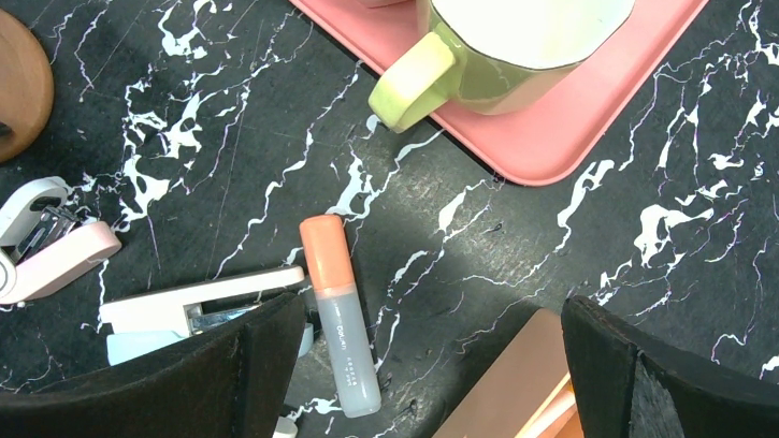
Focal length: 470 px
1. In the camera's image, would moving the orange cap @ (325,245) straight to the left head it toward the white stapler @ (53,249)?
yes
2. If the orange cap @ (325,245) got shoved away from the white stapler, would it move to the right from the camera's view?
yes
3. Which vertical line of a 3x3 composition grid lies farther from the pink tray @ (534,143): left or right?
left
4. To swap the lip-balm tube and the yellow-green cup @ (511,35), which way should someone at the camera slide the lip-balm tube, right or left?
right
5. To get the yellow-green cup out of the picture by the shortest sideways route, do I slide it right or left?
right
6. Scanning the photo from top to bottom, which of the yellow-green cup or the orange cap @ (325,245) would you reach first?
the yellow-green cup
